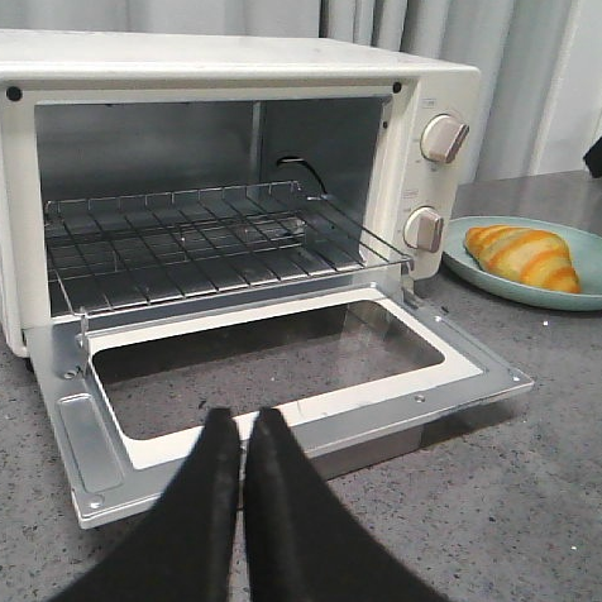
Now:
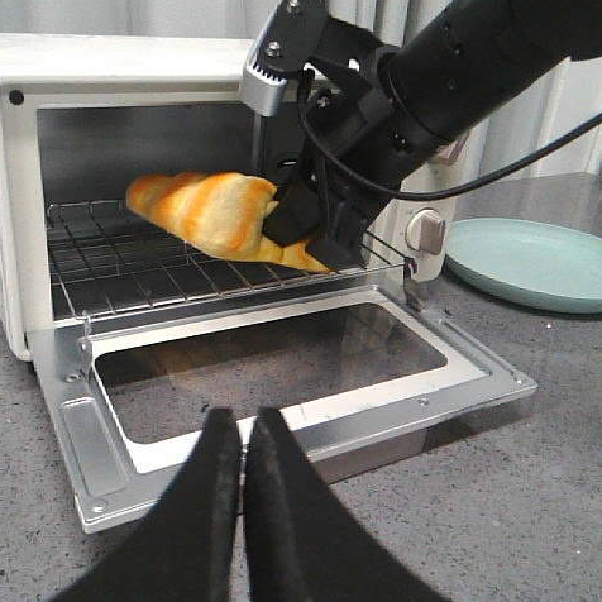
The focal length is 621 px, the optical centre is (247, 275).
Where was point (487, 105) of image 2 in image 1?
moved
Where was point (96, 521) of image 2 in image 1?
[93, 517]
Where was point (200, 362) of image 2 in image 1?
[198, 359]
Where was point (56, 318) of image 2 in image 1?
[53, 314]
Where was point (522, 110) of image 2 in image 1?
[521, 108]
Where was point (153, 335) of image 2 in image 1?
[150, 332]
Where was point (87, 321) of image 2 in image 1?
[85, 318]
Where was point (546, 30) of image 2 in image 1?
moved
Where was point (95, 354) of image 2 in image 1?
[92, 351]
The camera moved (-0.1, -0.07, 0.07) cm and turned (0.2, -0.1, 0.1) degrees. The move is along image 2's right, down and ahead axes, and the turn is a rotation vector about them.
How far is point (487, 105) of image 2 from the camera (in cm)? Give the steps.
Match in image 1: it moved, so can't triangulate
Estimated depth ≈ 30.6 cm
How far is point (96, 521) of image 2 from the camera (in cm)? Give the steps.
Match in image 1: (93, 517)
Lens distortion: small
Corrected for the turn = (93, 517) rotated by (-0.2, 0.1, -0.1) degrees = (94, 520)
Parallax in x = 94 - 96 = -2 px, too small to triangulate
Estimated depth ≈ 28.0 cm
